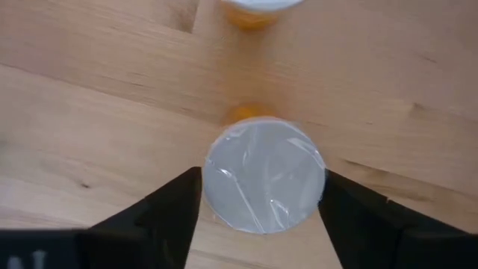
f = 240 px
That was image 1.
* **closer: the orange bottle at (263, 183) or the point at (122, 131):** the orange bottle at (263, 183)
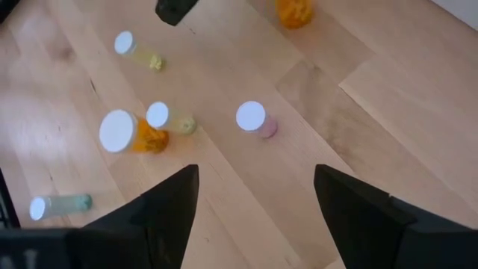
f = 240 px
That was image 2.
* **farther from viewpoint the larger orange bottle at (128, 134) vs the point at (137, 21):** the point at (137, 21)
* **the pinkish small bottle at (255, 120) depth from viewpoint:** 204 millimeters
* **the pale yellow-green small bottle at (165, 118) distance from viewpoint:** 235 millimeters
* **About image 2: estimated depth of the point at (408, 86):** 223 millimeters
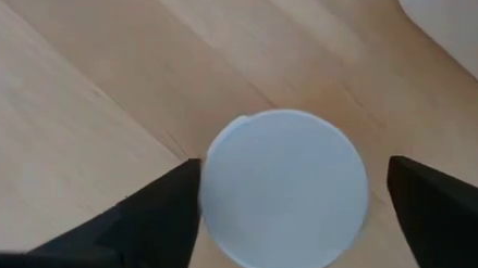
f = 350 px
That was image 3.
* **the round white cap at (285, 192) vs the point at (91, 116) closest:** the round white cap at (285, 192)
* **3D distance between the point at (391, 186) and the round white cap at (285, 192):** 35 millimeters
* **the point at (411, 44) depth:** 146 millimeters
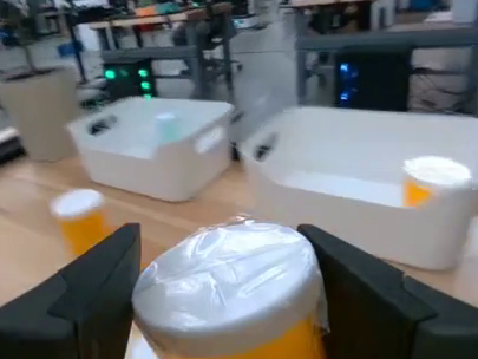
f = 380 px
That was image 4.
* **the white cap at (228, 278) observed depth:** 86 millimeters
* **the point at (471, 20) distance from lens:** 2823 millimeters
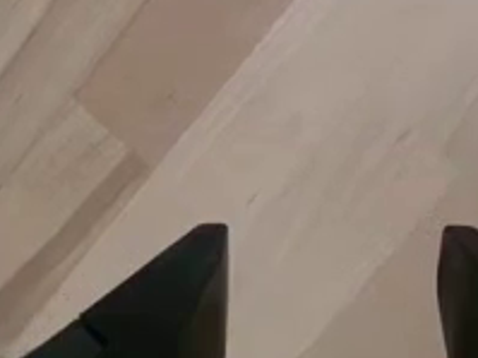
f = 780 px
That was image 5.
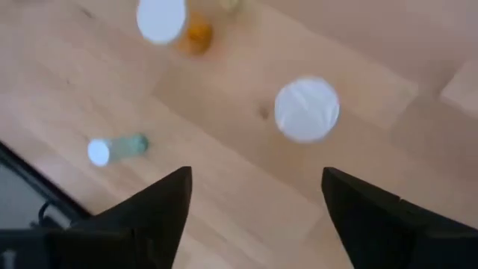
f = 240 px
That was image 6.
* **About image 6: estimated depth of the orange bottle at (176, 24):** 189 millimeters
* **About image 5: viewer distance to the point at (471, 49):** 295 millimeters
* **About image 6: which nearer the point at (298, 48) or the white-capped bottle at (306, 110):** the white-capped bottle at (306, 110)
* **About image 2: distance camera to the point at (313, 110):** 249 millimeters
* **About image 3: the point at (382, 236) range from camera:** 157 millimeters
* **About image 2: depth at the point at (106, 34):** 373 millimeters
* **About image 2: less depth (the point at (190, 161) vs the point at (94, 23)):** the point at (190, 161)
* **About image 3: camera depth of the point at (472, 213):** 68 millimeters
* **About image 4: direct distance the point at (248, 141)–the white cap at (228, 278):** 304 millimeters
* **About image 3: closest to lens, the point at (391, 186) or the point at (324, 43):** the point at (391, 186)
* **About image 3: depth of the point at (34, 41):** 169 millimeters
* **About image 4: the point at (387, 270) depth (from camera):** 80 millimeters
